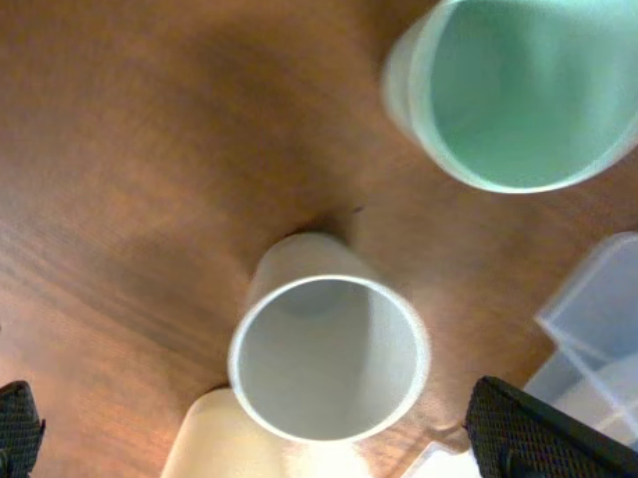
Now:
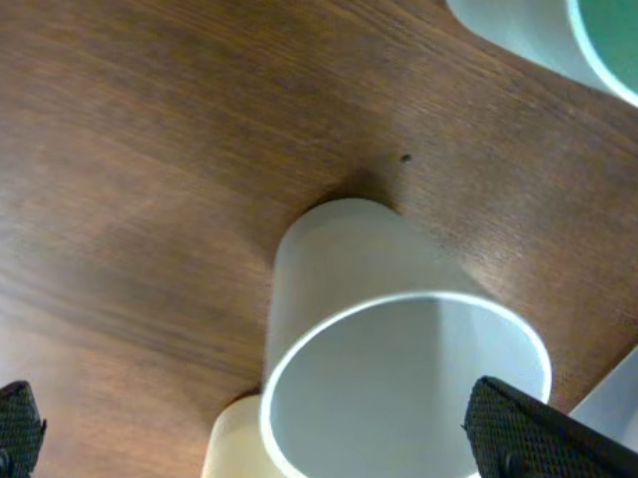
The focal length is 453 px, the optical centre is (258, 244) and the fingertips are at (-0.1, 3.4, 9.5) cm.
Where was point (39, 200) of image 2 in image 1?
[88, 206]
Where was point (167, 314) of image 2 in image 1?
[166, 309]
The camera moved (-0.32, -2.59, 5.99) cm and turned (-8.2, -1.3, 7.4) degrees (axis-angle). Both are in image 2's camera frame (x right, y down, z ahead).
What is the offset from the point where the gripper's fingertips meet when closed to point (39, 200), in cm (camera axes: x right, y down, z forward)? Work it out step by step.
Match in image 1: (88, 206)
Lens distortion: small
Corrected for the turn = (88, 206) rotated by (8.2, 1.3, -7.4) degrees = (89, 162)
Shift in x = 89 - 39 = 50 px
Pixels from centre = 89 - 258 = -169 px
Depth = (focal length × move right - pixels from centre × move ahead) / shift = (453 × (-0.32) - (-169) × 5.99) / 50 = (-144.96 - (-1012.31)) / 50 = 867.35 / 50 = 17.3 cm
Right of the camera = (x - centre x) × depth / focal length = (39 - 258) × 17.3 / 453 = -8.4 cm
Down from the camera = (y - centre y) × depth / focal length = (200 - 244) × 17.3 / 453 = -1.7 cm
From the fingertips = (right, down, depth) - fingertips = (-8.4, -1.7, 17.3) - (-0.1, 3.4, 9.5) = (-8.3, -5.1, 7.8) cm
Between the fingers? no
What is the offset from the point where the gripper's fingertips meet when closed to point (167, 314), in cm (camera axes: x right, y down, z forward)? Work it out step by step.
Match in image 1: (166, 309)
Lens distortion: small
Corrected for the turn = (166, 309) rotated by (8.2, 1.3, -7.4) degrees = (182, 254)
Shift in y = 254 - 314 = -60 px
Pixels from centre = 254 - 244 = 10 px
Depth = (focal length × move down - pixels from centre × move ahead) / shift = (453 × (-2.59) - 10 × 5.99) / (-60) = (-1173.27 - 59.9) / (-60) = -1233.17 / (-60) = 20.6 cm
Right of the camera = (x - centre x) × depth / focal length = (167 - 258) × 20.6 / 453 = -4.1 cm
Down from the camera = (y - centre y) × depth / focal length = (314 - 244) × 20.6 / 453 = 3.2 cm
From the fingertips = (right, down, depth) - fingertips = (-4.1, 3.2, 20.6) - (-0.1, 3.4, 9.5) = (-4.0, -0.2, 11.1) cm
Between the fingers? no
